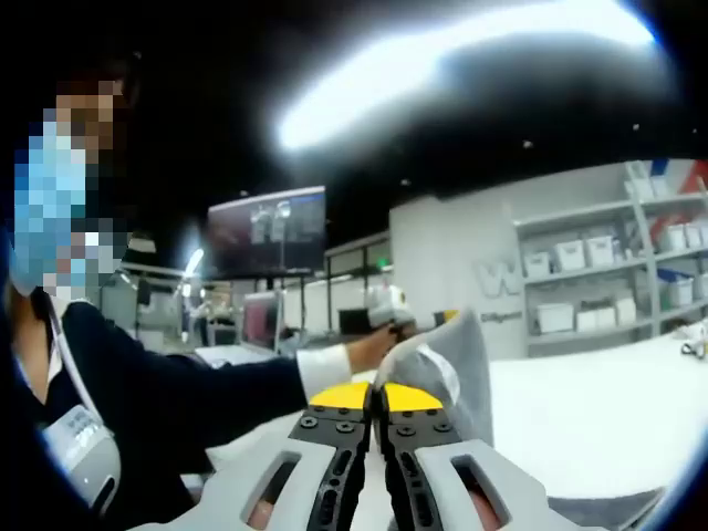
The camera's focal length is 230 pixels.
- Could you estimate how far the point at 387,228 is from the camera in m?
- Around 4.02 m.
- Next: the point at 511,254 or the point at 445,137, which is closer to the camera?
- The point at 445,137.
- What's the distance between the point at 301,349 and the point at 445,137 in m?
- Around 2.75 m.
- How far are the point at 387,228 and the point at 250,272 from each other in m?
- Around 3.38 m.
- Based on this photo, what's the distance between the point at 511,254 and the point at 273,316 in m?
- Around 2.65 m.
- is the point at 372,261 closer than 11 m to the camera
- Yes.
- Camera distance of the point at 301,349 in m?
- Around 2.46 m.
